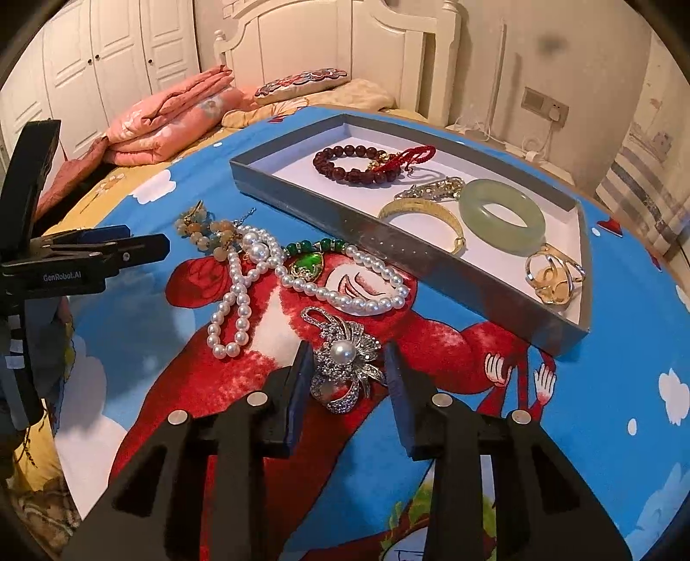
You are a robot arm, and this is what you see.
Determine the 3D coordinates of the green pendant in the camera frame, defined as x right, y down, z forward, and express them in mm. (-24, -12, 160)
